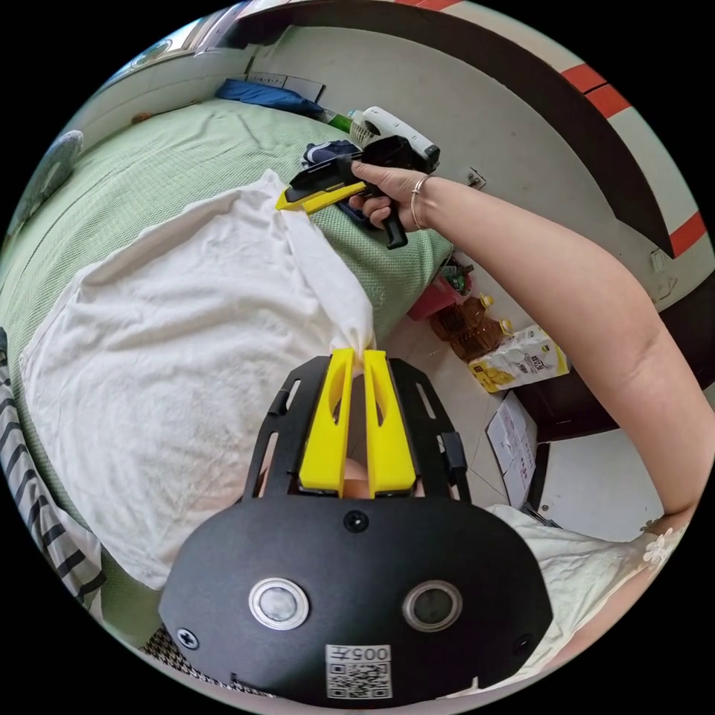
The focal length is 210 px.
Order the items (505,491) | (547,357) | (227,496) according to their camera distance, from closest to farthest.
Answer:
(227,496) → (547,357) → (505,491)

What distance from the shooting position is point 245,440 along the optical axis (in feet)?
0.715

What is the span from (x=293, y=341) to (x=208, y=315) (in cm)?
11.4

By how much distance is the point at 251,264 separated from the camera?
0.257 m

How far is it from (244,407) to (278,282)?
0.552 feet

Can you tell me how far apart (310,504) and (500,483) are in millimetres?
1788

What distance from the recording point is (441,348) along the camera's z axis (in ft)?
4.092

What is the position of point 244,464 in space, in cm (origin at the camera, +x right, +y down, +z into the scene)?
(-14.1, 12.4, 21.5)

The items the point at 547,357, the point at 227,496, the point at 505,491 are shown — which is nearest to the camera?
the point at 227,496

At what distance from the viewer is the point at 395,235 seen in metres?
0.253

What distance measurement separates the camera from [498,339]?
1101 millimetres

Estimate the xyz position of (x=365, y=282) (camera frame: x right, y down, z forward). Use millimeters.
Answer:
(10, -147, 364)

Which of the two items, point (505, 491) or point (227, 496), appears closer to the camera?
point (227, 496)

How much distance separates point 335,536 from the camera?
4.3 centimetres

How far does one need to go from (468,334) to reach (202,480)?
1.337 meters

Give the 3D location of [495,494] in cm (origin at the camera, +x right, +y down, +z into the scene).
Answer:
(98.5, 95.1, 114.6)

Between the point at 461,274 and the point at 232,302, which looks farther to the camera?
the point at 461,274

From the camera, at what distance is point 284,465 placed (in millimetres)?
64

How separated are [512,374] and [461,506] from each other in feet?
4.720

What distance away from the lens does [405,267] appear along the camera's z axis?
452 millimetres

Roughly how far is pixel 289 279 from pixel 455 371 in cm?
122.6

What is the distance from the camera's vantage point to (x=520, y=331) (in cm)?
102.6

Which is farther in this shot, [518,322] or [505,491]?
[505,491]
